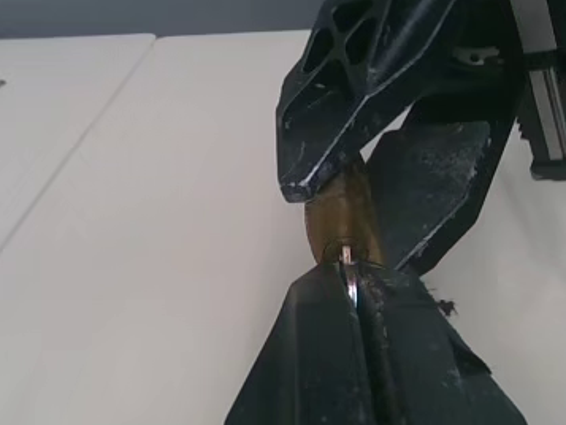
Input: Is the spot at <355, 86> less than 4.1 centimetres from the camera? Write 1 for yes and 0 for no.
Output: 0
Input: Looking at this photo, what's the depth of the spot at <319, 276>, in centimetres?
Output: Looks like 8.6 centimetres.
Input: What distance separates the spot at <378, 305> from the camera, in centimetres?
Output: Maybe 7.6 centimetres.
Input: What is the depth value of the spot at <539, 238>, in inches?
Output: 12.1 inches, roughly.
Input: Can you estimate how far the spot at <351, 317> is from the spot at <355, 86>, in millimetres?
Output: Approximately 44 millimetres.
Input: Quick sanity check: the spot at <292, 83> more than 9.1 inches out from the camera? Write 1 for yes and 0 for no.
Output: 0
